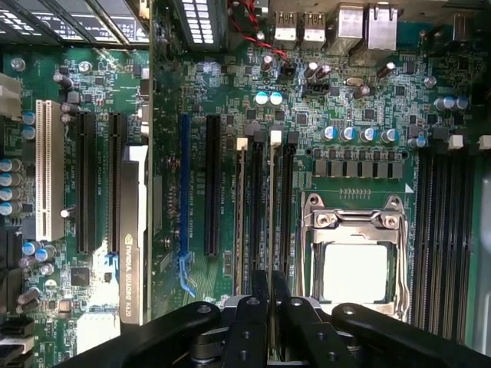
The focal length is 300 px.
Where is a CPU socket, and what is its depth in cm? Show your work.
Pixel: (353, 264)
Endpoints: (311, 257), (407, 257)
Size in the image = 407 - 311 = 96 px
True size ≈ 6.5 cm
Distance from the camera = focal length × true size / size in the image = 300 × 6.5 / 96 = 20.3 cm
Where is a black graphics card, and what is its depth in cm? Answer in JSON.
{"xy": [132, 245], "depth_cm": 13.0}
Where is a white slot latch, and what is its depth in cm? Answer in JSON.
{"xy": [275, 139], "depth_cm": 18.1}
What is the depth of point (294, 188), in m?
0.20
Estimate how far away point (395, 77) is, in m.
0.20
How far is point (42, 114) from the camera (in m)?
0.18
